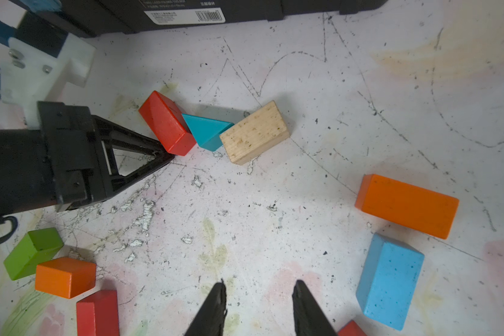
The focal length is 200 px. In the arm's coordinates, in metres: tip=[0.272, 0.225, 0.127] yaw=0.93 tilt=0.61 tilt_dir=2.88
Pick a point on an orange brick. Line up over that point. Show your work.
Orange brick: at (407, 206)
Going straight down, the gripper lands at: (286, 243)
Offset right in the image ≈ 0.095 m
Offset up in the image ≈ 0.037 m
Image right, in the arm's axes = (cos(yaw), sin(yaw)) = (cos(0.93), sin(0.93)) = (0.598, 0.802)
Image up, in the arm's axes = (-sin(yaw), cos(yaw)) = (-0.802, 0.598)
Move = offset right × image right + offset up × image up = 0.095 × (0.598, 0.802) + 0.037 × (-0.802, 0.598) = (0.027, 0.098) m
Target = tip + move = (0.272, 0.225) + (0.027, 0.098) = (0.299, 0.323) m
Length of the move = √(0.027² + 0.098²) = 0.102 m
Lined up before moving (within 0.02 m)? 0.102 ≥ 0.02, so no
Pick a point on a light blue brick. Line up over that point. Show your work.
Light blue brick: at (390, 280)
Going straight down, the gripper lands at: (286, 243)
Offset right in the image ≈ 0.083 m
Offset up in the image ≈ -0.016 m
Image right, in the arm's axes = (cos(yaw), sin(yaw)) = (cos(0.93), sin(0.93)) = (0.598, 0.802)
Image up, in the arm's axes = (-sin(yaw), cos(yaw)) = (-0.802, 0.598)
Move = offset right × image right + offset up × image up = 0.083 × (0.598, 0.802) + (-0.016) × (-0.802, 0.598) = (0.062, 0.057) m
Target = tip + move = (0.272, 0.225) + (0.062, 0.057) = (0.334, 0.282) m
Length of the move = √(0.062² + 0.057²) = 0.084 m
Lined up before moving (within 0.02 m)? 0.084 ≥ 0.02, so no
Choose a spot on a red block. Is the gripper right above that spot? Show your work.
Red block: at (167, 122)
Going straight down, the gripper lands at: (286, 243)
Offset right in the image ≈ -0.116 m
Offset up in the image ≈ 0.113 m
Image right, in the arm's axes = (cos(yaw), sin(yaw)) = (cos(0.93), sin(0.93)) = (0.598, 0.802)
Image up, in the arm's axes = (-sin(yaw), cos(yaw)) = (-0.802, 0.598)
Move = offset right × image right + offset up × image up = -0.116 × (0.598, 0.802) + 0.113 × (-0.802, 0.598) = (-0.160, -0.025) m
Target = tip + move = (0.272, 0.225) + (-0.160, -0.025) = (0.112, 0.200) m
Length of the move = √((-0.160)² + (-0.025)²) = 0.162 m
Lined up (within 0.02 m)? 0.162 ≥ 0.02, so no
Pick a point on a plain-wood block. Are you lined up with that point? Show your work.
Plain-wood block: at (255, 132)
Going straight down, the gripper lands at: (286, 243)
Offset right in the image ≈ -0.024 m
Offset up in the image ≈ 0.098 m
Image right, in the arm's axes = (cos(yaw), sin(yaw)) = (cos(0.93), sin(0.93)) = (0.598, 0.802)
Image up, in the arm's axes = (-sin(yaw), cos(yaw)) = (-0.802, 0.598)
Move = offset right × image right + offset up × image up = -0.024 × (0.598, 0.802) + 0.098 × (-0.802, 0.598) = (-0.093, 0.039) m
Target = tip + move = (0.272, 0.225) + (-0.093, 0.039) = (0.179, 0.264) m
Length of the move = √((-0.093)² + 0.039²) = 0.101 m
Lined up (within 0.02 m)? 0.101 ≥ 0.02, so no
